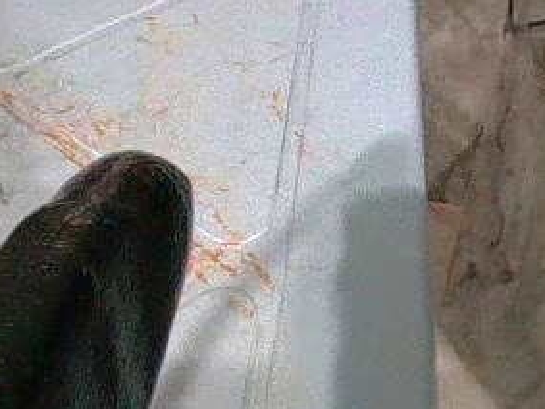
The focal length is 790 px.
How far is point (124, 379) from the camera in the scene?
83 millimetres

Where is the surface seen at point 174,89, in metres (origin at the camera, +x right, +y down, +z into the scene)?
(-0.026, -0.032, 0.220)

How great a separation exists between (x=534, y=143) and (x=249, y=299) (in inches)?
43.18

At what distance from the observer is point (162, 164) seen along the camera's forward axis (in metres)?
0.10

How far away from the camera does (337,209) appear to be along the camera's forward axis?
18.0 centimetres

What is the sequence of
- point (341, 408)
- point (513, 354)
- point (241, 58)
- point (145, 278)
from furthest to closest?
point (513, 354)
point (241, 58)
point (341, 408)
point (145, 278)

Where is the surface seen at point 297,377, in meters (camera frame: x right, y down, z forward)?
(0.005, 0.032, 0.152)

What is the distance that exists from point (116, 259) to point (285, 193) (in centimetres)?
10.8

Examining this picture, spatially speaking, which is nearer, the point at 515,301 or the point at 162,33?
the point at 162,33

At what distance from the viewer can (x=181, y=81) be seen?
0.22 m

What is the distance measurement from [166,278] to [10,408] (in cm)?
3.3

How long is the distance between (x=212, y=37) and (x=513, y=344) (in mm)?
809

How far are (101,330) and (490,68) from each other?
1.33 meters

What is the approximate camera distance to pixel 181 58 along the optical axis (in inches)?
9.05

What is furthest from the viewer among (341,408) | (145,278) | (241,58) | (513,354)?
(513,354)

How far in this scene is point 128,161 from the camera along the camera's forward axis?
97mm

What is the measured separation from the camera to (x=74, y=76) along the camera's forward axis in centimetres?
23.3

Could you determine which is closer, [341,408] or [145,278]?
[145,278]

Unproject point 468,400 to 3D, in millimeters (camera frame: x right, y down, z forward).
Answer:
(228, 227, 907)

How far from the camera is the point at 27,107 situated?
0.23 metres

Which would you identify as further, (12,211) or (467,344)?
(467,344)

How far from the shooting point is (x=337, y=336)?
0.514 ft
